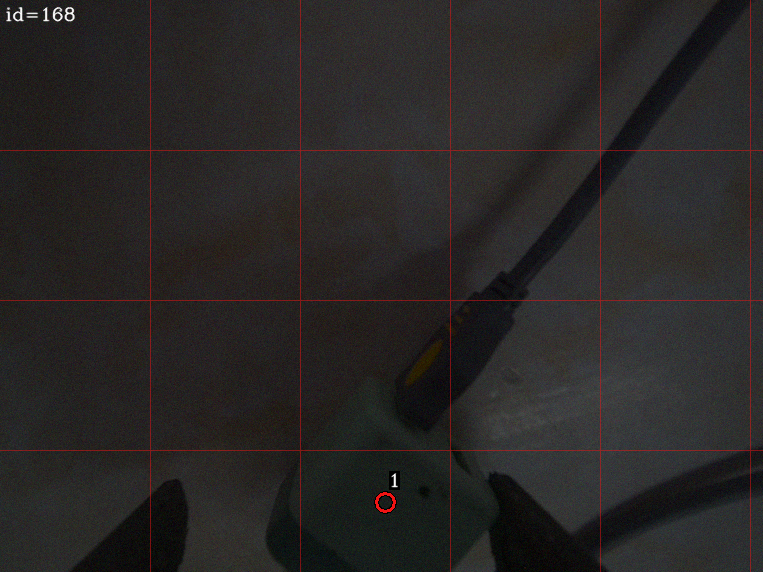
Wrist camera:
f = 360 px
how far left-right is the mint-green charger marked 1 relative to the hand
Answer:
1.2 centimeters right, roughly.
